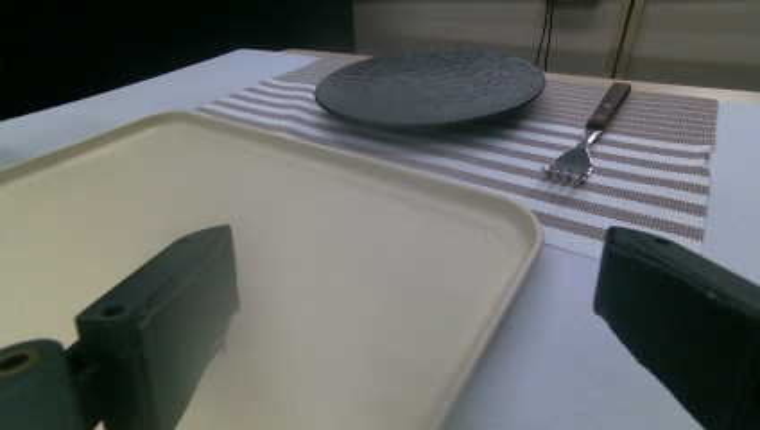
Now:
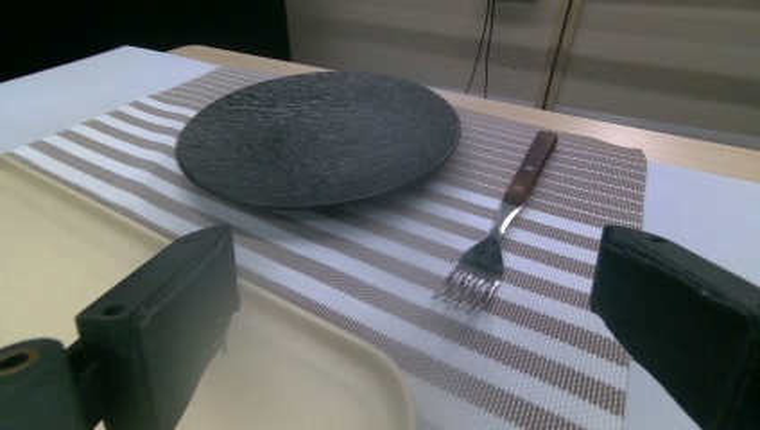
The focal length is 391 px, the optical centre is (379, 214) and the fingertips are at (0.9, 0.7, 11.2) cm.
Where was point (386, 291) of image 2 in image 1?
[498, 180]
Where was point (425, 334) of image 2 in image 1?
[534, 201]
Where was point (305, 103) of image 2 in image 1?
[405, 73]
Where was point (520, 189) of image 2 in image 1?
[601, 117]
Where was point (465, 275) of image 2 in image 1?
[560, 170]
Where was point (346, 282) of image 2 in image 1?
[466, 175]
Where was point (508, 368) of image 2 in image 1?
[604, 217]
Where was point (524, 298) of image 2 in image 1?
[612, 182]
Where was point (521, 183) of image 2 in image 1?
[601, 114]
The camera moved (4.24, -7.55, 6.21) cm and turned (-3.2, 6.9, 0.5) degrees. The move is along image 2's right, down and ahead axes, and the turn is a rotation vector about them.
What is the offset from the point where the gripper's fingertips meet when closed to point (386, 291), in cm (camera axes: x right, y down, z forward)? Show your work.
Same point in image 1: (498, 180)
Lens distortion: small
Without the rotation = (498, 180) rotated by (3.2, -6.9, -0.5) degrees = (448, 158)
Disparity in y = 158 - 291 = -133 px
Pixels from centre = 158 - 214 = -56 px
Depth = (focal length × move down - pixels from centre × move ahead) / disparity = (391 × (-7.55) - (-56) × 6.21) / (-133) = (-2952.05 - (-347.76)) / (-133) = -2604.29 / (-133) = 19.6 cm
Right of the camera = (x - centre x) × depth / focal length = (386 - 379) × 19.6 / 391 = 0.4 cm
Down from the camera = (y - centre y) × depth / focal length = (291 - 214) × 19.6 / 391 = 3.9 cm
From the fingertips = (right, down, depth) - fingertips = (0.4, 3.9, 19.6) - (0.9, 0.7, 11.2) = (-0.5, 3.2, 8.4) cm
Would closing now pinch that exact spot? no
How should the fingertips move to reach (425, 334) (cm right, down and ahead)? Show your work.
Same point in image 1: (534, 201)
Lens distortion: small
Without the rotation = (534, 201) rotated by (3.2, -6.9, -0.5) degrees = (482, 179)
Disparity in y = 179 - 334 = -155 px
Pixels from centre = 179 - 214 = -35 px
Depth = (focal length × move down - pixels from centre × move ahead) / disparity = (391 × (-7.55) - (-35) × 6.21) / (-155) = (-2952.05 - (-217.35)) / (-155) = -2734.7 / (-155) = 17.6 cm
Right of the camera = (x - centre x) × depth / focal length = (425 - 379) × 17.6 / 391 = 2.1 cm
Down from the camera = (y - centre y) × depth / focal length = (334 - 214) × 17.6 / 391 = 5.4 cm
From the fingertips = (right, down, depth) - fingertips = (2.1, 5.4, 17.6) - (0.9, 0.7, 11.2) = (1.2, 4.7, 6.4) cm
Would closing now pinch that exact spot? no
